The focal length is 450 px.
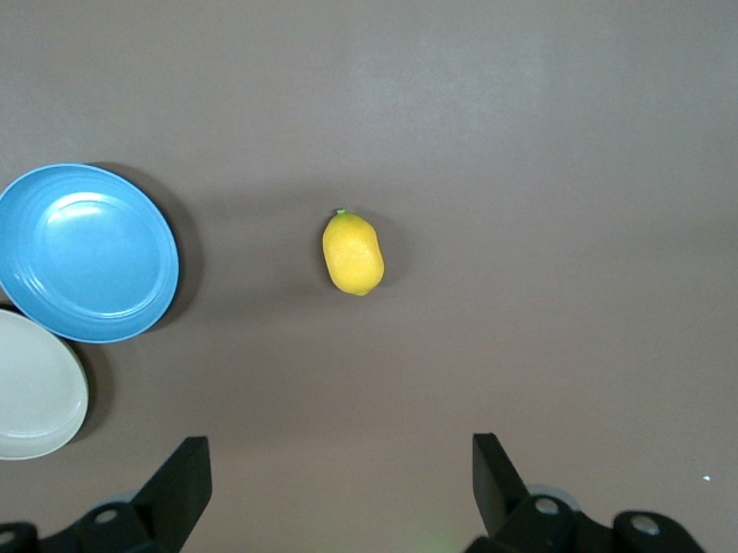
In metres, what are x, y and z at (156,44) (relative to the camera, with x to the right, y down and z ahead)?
(-0.216, -0.235, 0.444)

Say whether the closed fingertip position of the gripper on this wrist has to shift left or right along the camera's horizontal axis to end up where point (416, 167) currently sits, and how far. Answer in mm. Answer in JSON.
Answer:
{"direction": "right", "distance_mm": 60}

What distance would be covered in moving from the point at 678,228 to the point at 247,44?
1.685 feet

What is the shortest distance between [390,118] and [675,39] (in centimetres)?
30.1

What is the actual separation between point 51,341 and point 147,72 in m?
0.326

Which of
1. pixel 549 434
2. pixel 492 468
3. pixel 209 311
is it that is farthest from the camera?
pixel 549 434

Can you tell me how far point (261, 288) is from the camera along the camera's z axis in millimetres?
518

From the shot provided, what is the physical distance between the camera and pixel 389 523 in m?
0.617

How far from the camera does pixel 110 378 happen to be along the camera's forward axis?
0.546m

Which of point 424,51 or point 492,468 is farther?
point 424,51

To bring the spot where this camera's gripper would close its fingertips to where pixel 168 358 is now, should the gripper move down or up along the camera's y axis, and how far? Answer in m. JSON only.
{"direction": "down", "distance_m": 0.038}

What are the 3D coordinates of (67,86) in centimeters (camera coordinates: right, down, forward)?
(-31.2, -19.7, 45.3)

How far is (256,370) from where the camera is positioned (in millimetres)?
547

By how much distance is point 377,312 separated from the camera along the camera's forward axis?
529 mm

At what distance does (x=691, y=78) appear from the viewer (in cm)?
46.3

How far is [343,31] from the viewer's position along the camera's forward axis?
44.4 cm

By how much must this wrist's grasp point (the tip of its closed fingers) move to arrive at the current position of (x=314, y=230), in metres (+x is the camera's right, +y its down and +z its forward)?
(-0.053, -0.113, 0.336)

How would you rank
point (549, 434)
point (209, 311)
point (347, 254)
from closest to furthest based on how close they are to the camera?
point (347, 254)
point (209, 311)
point (549, 434)

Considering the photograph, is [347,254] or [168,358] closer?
[347,254]

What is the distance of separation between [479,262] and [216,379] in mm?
348

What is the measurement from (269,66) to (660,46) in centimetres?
40.1

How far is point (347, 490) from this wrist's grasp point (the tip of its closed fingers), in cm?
49.2

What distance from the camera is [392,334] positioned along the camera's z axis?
0.537 metres

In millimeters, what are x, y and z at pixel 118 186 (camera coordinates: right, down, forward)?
(-270, -98, 471)

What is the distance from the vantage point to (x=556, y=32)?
44.8 centimetres

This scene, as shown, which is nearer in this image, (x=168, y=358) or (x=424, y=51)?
(x=424, y=51)

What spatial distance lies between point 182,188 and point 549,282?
42.9 centimetres
